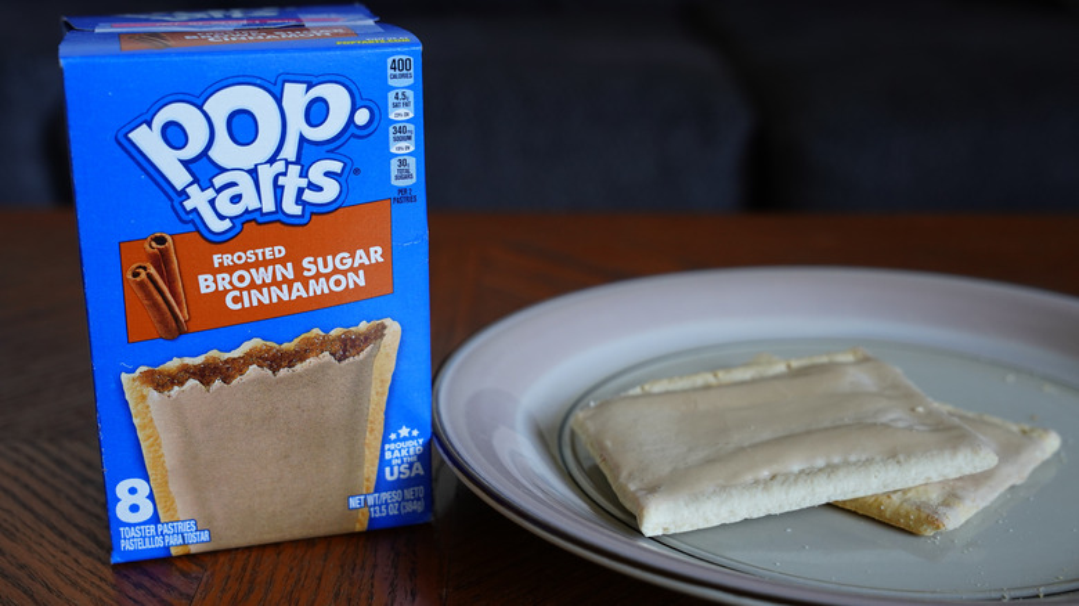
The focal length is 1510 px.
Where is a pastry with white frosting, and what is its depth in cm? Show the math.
Position in the image: (771, 440)
Edges: (592, 453), (978, 436)
Apparent span = √((978 − 592)² + (453 − 436)²) = 386 px
True span ≈ 10.3 cm
Distance from the camera = focal length × true span / apparent span = 1510 × 10.3 / 386 = 40.3 cm
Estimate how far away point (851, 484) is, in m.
0.39
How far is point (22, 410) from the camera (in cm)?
47.5
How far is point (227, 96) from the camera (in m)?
0.36
